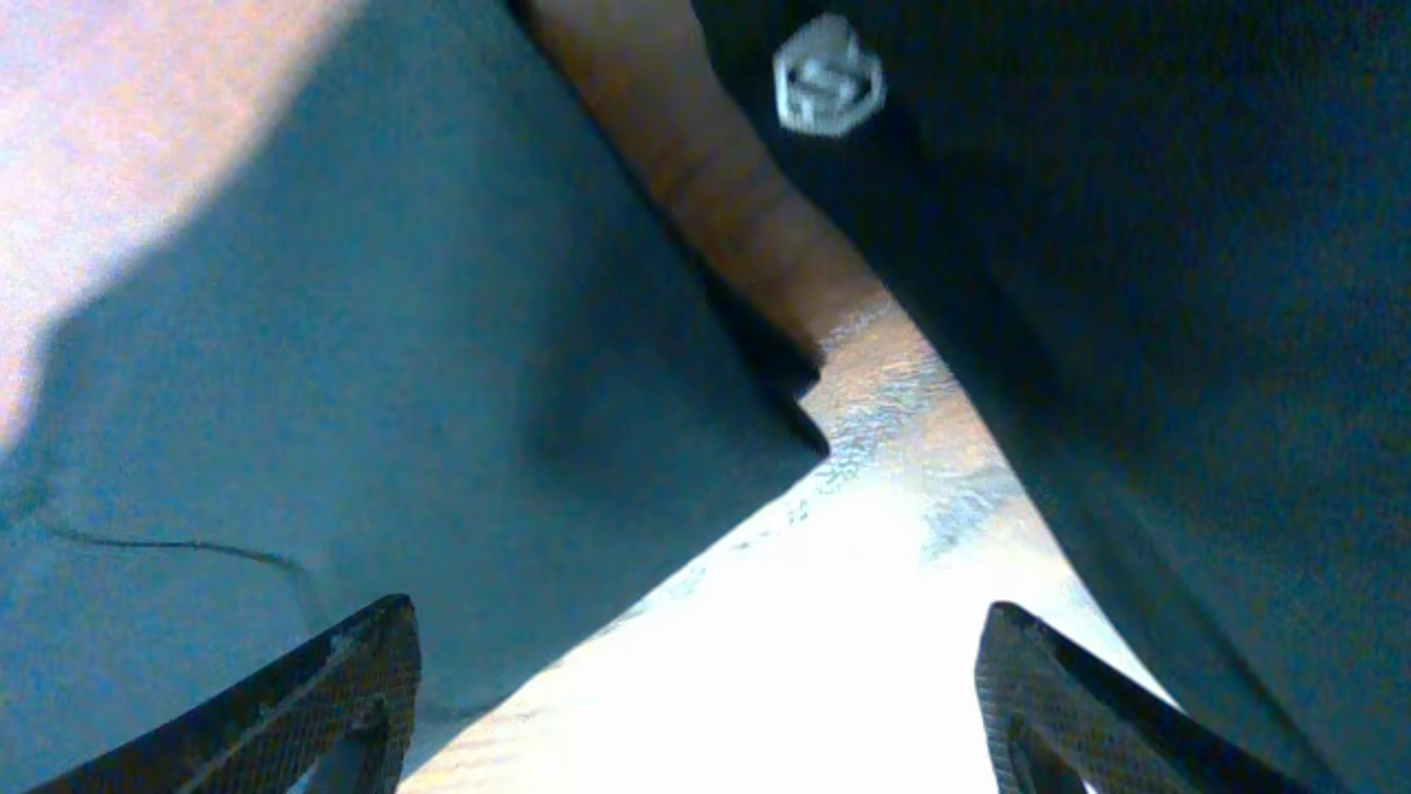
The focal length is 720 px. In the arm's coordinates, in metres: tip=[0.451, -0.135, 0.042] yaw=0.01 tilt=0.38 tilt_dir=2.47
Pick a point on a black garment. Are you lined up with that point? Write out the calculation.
Black garment: pixel (1114, 195)
Spot straight below the gripper: (775, 523)
Error right in the picture ≈ 0.050 m
Error up in the picture ≈ 0.061 m
Picture right, in the arm's axes = (cos(yaw), sin(yaw)) = (cos(0.01), sin(0.01)) = (1.000, 0.010)
Picture up, in the arm's axes = (-sin(yaw), cos(yaw)) = (-0.010, 1.000)
Move = error right × picture right + error up × picture up = 0.050 × (1.000, 0.010) + 0.061 × (-0.010, 1.000) = (0.049, 0.061) m
New position = tip + move = (0.451, -0.135) + (0.049, 0.061) = (0.500, -0.074) m
Distance to move = √(0.049² + 0.061²) = 0.078 m
Lined up (within 0.02 m)? 0.078 ≥ 0.02, so no
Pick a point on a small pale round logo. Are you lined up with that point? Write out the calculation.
Small pale round logo: pixel (830, 87)
Spot straight below the gripper: (775, 523)
Error right in the picture ≈ 0.010 m
Error up in the picture ≈ 0.077 m
Picture right, in the arm's axes = (cos(yaw), sin(yaw)) = (cos(0.01), sin(0.01)) = (1.000, 0.010)
Picture up, in the arm's axes = (-sin(yaw), cos(yaw)) = (-0.010, 1.000)
Move = error right × picture right + error up × picture up = 0.010 × (1.000, 0.010) + 0.077 × (-0.010, 1.000) = (0.009, 0.077) m
New position = tip + move = (0.451, -0.135) + (0.009, 0.077) = (0.460, -0.058) m
Distance to move = √(0.009² + 0.077²) = 0.078 m
Lined up (within 0.02 m)? 0.078 ≥ 0.02, so no
